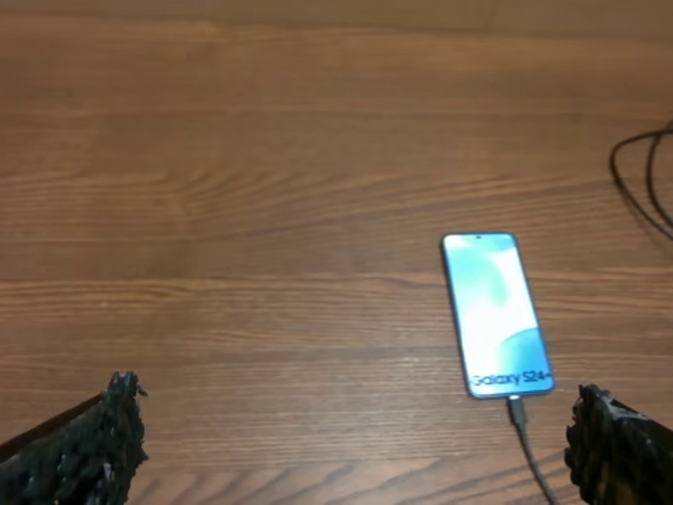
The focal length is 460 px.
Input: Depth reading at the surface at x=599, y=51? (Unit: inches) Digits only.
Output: 24
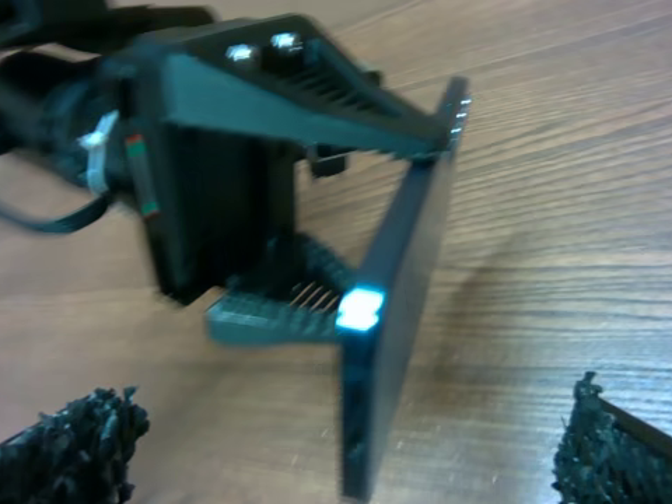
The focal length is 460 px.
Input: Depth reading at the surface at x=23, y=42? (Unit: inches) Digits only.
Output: 7
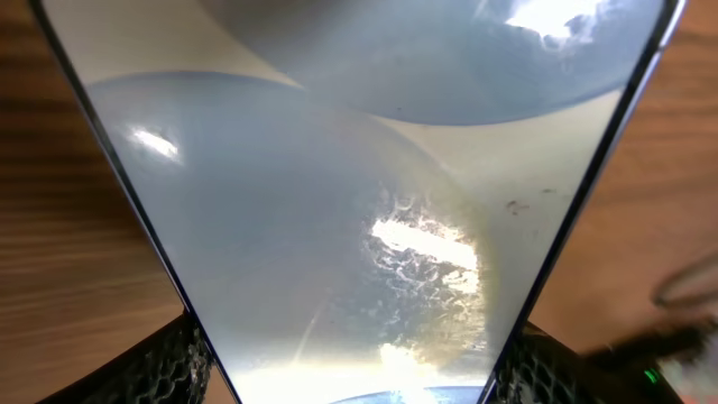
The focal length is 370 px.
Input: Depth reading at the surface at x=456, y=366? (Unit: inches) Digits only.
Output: 4
